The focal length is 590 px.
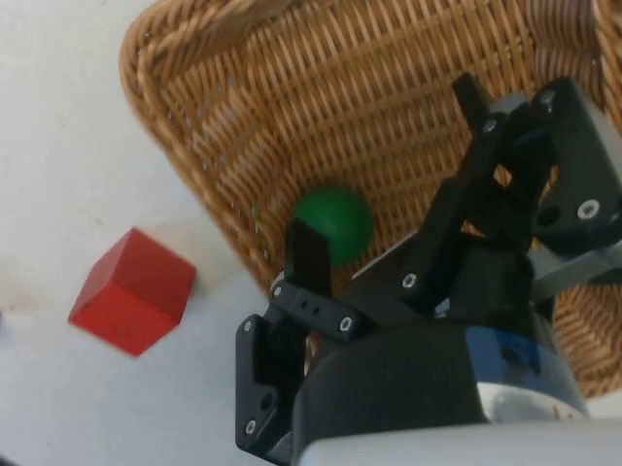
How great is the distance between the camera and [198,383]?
1.547 ft

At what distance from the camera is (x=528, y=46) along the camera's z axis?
26.8 cm

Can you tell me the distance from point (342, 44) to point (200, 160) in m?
0.083

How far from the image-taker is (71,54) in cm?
29.5

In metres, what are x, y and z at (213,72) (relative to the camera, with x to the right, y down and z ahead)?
(-0.045, -0.077, 0.267)

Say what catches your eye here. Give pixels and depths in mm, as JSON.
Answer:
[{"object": "ball", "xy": [336, 221], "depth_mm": 289}, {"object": "red cube", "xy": [131, 291], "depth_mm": 338}, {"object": "basket", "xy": [243, 127], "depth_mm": 288}]

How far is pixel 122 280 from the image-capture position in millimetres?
337

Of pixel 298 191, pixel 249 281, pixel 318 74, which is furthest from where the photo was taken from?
pixel 249 281

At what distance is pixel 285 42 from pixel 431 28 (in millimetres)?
65

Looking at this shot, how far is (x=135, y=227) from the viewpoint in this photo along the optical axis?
367 mm

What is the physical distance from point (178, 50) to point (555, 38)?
0.154 meters

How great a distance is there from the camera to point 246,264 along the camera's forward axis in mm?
299

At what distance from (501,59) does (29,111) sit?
242 millimetres

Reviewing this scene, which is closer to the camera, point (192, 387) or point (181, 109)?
point (181, 109)

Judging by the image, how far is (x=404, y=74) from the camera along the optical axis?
27.7cm

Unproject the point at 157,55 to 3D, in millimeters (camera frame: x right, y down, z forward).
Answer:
(-60, -73, 230)

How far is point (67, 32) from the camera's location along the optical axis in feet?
0.944

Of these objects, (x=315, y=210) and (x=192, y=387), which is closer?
(x=315, y=210)
